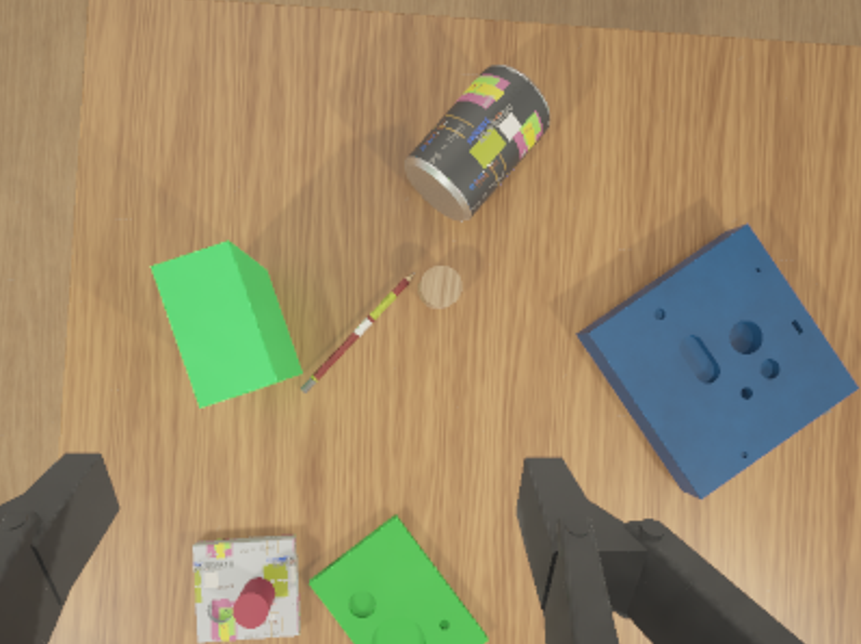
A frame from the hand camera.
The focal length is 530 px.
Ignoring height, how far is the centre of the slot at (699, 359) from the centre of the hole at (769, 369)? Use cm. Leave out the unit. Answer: 6.3
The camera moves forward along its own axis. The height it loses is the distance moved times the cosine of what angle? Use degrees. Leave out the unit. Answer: 7
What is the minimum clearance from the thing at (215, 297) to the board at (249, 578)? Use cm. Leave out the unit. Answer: 12.9
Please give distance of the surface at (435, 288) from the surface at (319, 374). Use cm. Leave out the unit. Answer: 12.9
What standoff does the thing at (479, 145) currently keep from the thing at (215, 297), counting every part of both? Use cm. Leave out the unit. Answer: 14.8
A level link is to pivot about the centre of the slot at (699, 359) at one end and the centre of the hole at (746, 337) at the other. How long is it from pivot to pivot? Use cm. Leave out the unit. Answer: 4.6
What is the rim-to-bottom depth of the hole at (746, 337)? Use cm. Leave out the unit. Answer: 1.2
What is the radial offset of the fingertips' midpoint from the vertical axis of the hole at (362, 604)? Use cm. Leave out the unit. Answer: 19.0
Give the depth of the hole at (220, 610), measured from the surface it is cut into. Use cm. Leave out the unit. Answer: 0.6
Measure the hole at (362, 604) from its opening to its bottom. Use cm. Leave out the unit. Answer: 0.5
